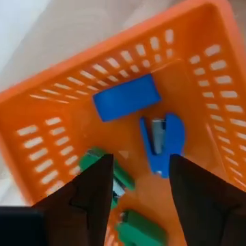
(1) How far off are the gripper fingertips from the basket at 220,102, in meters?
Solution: Around 0.051 m, I'd say.
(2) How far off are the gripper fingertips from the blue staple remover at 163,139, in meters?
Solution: Around 0.030 m, I'd say.
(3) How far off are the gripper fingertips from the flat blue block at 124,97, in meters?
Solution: Around 0.039 m, I'd say.
